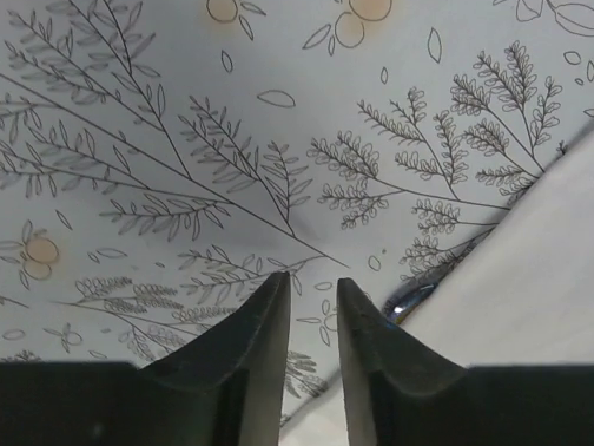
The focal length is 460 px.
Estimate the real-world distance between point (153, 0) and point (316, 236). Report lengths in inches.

3.4

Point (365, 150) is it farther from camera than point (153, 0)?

yes

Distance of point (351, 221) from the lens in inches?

6.4

